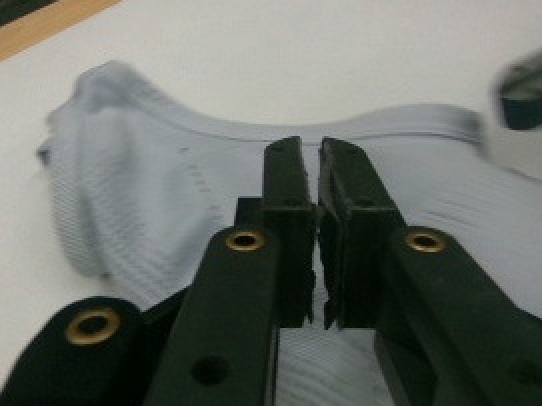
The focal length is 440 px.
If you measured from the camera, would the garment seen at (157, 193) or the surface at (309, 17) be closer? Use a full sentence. The nearer to the camera, of the garment seen at (157, 193) and the surface at (309, 17), is the garment seen at (157, 193).
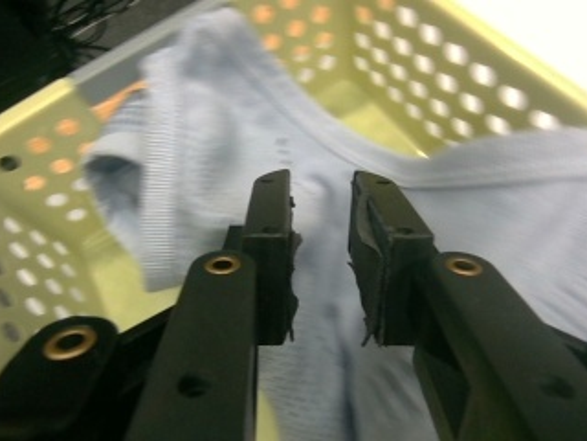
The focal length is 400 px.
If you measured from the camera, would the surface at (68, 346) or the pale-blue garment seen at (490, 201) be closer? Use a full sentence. The nearer to the camera, of the surface at (68, 346) and the pale-blue garment seen at (490, 201), is the surface at (68, 346).
